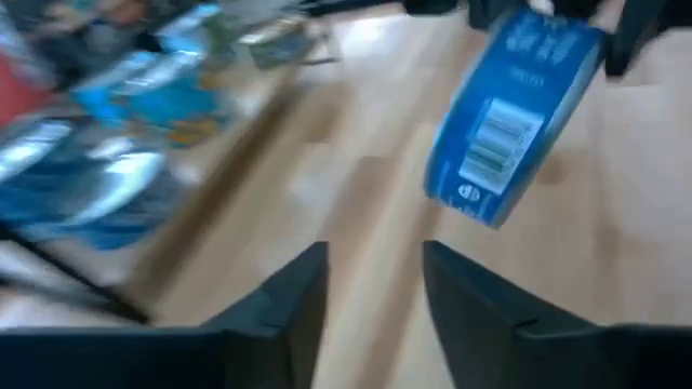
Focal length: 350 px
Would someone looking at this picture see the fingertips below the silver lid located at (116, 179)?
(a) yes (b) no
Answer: (a) yes
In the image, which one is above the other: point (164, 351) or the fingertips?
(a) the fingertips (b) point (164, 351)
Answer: (a) the fingertips
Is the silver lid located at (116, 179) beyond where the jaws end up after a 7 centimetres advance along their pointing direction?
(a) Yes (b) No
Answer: (a) Yes
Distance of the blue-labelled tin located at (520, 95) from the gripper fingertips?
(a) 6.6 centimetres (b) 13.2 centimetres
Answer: (a) 6.6 centimetres
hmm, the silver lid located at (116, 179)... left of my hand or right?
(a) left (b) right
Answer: (a) left
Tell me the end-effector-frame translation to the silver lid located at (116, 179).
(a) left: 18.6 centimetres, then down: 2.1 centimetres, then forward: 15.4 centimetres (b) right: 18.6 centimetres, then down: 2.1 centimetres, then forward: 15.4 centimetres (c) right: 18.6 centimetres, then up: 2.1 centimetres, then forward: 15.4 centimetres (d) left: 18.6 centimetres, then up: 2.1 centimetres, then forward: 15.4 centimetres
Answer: (a) left: 18.6 centimetres, then down: 2.1 centimetres, then forward: 15.4 centimetres
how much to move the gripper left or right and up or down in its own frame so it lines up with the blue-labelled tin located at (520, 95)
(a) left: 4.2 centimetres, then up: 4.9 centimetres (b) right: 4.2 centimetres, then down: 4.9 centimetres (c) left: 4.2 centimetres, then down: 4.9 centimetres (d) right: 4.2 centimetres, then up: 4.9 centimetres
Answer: (d) right: 4.2 centimetres, then up: 4.9 centimetres
